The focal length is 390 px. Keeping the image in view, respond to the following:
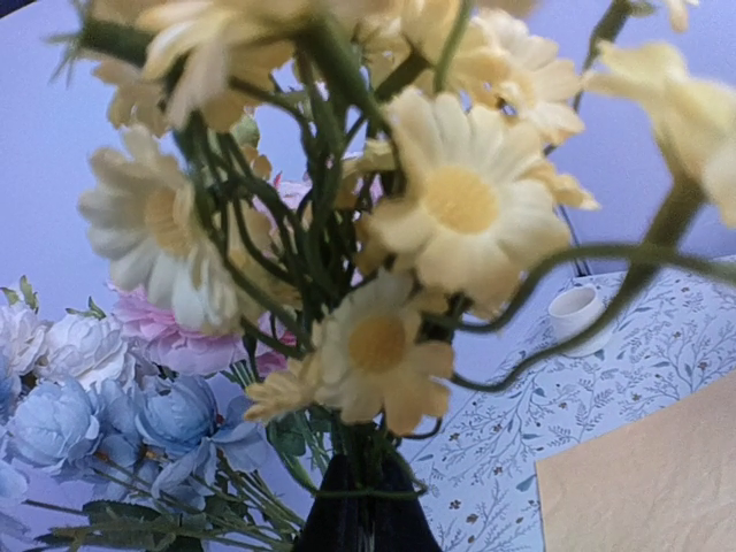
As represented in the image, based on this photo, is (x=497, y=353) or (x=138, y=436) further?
(x=497, y=353)

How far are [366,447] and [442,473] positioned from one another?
20.63 inches

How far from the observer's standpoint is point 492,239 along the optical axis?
6.0 cm

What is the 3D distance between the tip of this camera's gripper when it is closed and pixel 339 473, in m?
0.016

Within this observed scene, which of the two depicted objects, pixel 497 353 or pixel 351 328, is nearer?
pixel 351 328

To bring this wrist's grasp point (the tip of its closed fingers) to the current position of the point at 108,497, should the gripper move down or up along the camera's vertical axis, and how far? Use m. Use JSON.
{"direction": "down", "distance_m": 0.062}

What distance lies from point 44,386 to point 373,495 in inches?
6.40

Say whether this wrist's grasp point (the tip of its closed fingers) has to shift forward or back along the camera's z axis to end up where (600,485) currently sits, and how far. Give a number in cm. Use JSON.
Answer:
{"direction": "forward", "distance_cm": 24.8}

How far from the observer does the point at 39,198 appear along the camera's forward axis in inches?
14.67

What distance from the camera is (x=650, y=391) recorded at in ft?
1.353

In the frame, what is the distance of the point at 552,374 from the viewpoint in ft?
1.912

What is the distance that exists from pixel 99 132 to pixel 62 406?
0.420m

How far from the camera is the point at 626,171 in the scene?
0.668 m

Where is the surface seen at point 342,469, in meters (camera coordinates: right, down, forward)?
(-0.005, 0.046, 0.083)

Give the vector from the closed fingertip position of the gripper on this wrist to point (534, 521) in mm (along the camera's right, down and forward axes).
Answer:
(192, 233, 261)

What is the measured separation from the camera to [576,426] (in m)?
0.451

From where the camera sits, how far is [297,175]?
55.8 centimetres

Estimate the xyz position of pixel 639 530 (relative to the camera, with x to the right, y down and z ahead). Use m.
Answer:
(0.270, 0.254, 0.259)

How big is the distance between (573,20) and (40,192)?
36.07 inches

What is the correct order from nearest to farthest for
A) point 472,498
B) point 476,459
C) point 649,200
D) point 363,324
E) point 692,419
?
point 363,324 < point 692,419 < point 472,498 < point 476,459 < point 649,200

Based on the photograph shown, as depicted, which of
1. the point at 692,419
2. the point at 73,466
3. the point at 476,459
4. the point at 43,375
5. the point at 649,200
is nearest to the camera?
the point at 73,466

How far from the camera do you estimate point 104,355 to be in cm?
19.0

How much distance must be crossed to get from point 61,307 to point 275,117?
399 mm

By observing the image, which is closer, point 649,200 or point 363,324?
point 363,324

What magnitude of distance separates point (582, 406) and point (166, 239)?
1.873 feet

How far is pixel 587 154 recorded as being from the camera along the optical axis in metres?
0.719

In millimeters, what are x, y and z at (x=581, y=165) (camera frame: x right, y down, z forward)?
(472, -231, 744)
